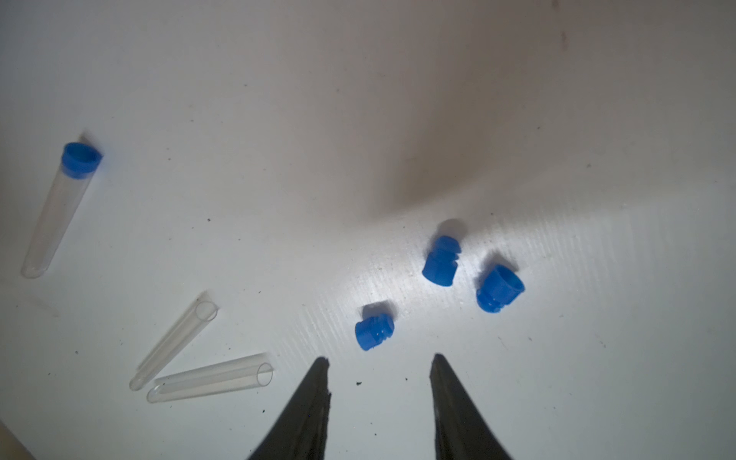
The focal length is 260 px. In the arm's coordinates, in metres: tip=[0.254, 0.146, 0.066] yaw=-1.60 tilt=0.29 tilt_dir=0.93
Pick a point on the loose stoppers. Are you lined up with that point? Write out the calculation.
Loose stoppers: at (441, 261)
Where the gripper would land: (400, 285)
Gap right in the image: about 0.022 m
Gap up in the image: about 0.023 m
Image right, in the arm's axes = (cos(yaw), sin(yaw)) = (cos(-1.60), sin(-1.60)) = (-0.029, -1.000)
Image up, in the arm's axes = (-sin(yaw), cos(yaw)) = (1.000, -0.029)
Move = gap right * image right + gap up * image up = 0.022 * (-0.029, -1.000) + 0.023 * (1.000, -0.029) = (0.022, -0.023) m
Goal = tip + move = (0.254, 0.146) + (0.022, -0.023) = (0.276, 0.123) m
Distance to move = sqrt(0.022^2 + (-0.023)^2) = 0.032 m
Lined up (within 0.02 m)? 0.032 >= 0.02, so no
